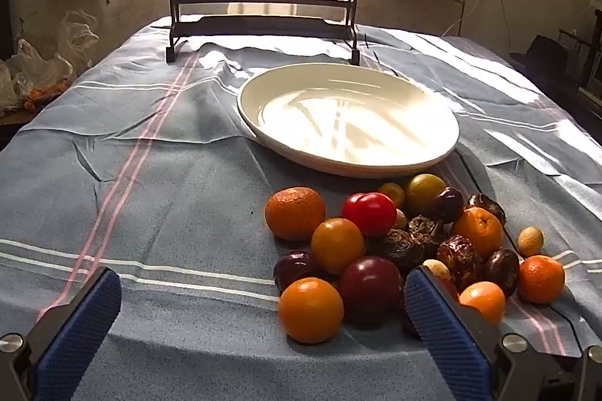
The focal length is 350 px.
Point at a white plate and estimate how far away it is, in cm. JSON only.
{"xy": [349, 120], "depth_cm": 40.3}
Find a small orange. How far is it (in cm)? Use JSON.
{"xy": [311, 306], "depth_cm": 17.8}
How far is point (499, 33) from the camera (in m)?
1.193
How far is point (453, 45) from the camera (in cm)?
78.9
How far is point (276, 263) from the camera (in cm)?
22.0
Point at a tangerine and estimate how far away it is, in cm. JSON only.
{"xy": [540, 281], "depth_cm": 18.4}
